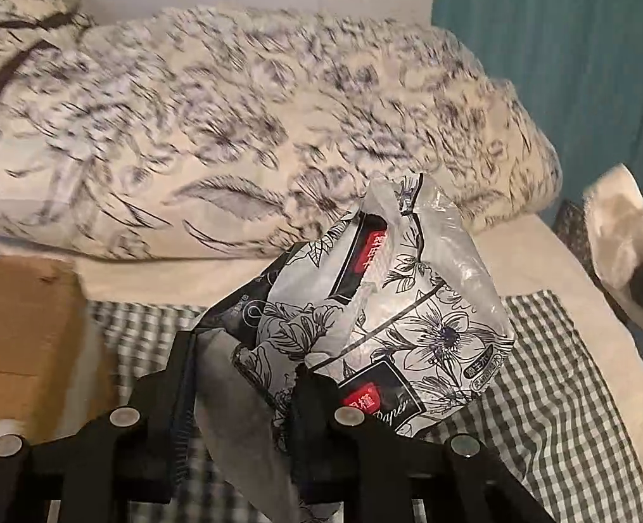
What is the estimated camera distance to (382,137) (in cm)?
51.7

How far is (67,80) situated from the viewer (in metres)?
0.39

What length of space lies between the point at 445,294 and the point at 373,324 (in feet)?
0.09

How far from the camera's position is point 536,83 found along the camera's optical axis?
3.933 feet

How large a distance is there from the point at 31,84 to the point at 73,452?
1.654 ft

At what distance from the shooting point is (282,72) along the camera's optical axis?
573mm

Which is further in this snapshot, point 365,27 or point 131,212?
point 365,27

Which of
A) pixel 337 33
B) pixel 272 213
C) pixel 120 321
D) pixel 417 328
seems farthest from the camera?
pixel 337 33

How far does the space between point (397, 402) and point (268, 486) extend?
49mm

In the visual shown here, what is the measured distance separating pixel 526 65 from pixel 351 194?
117.1cm

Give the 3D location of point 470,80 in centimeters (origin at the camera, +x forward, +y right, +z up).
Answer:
(61.8, 28.5, 31.3)

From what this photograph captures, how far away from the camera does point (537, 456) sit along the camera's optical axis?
12.01 inches

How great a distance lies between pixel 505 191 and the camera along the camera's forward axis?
22.35 inches

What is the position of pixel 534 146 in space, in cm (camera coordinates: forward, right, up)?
(62.4, 40.5, 20.0)

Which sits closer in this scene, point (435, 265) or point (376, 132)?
point (435, 265)

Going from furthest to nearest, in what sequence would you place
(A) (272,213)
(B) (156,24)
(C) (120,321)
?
(B) (156,24)
(A) (272,213)
(C) (120,321)

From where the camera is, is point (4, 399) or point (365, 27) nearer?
point (4, 399)

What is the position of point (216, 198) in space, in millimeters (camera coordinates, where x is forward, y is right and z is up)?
(422, -117, 70)

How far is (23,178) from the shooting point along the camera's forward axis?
341 mm

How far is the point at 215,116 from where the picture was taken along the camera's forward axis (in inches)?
17.03

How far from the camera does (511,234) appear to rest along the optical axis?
1.999ft

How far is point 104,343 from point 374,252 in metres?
0.24

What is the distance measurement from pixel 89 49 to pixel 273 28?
0.36m
